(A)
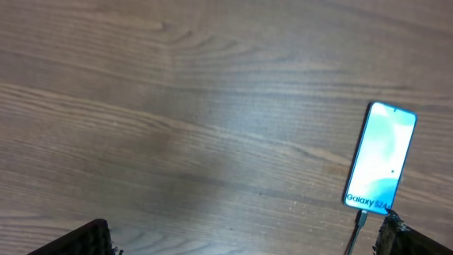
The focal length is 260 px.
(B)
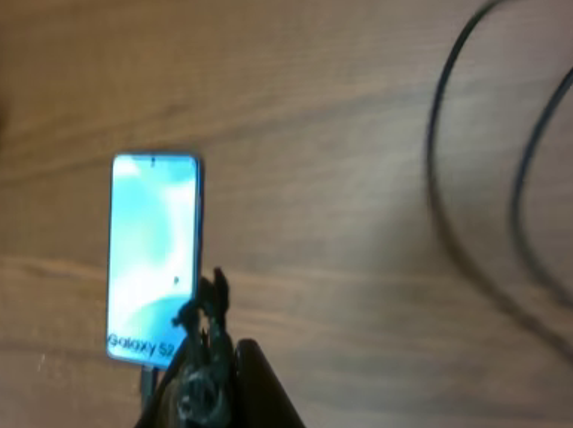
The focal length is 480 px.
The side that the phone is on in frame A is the right.
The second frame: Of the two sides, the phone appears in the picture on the left.
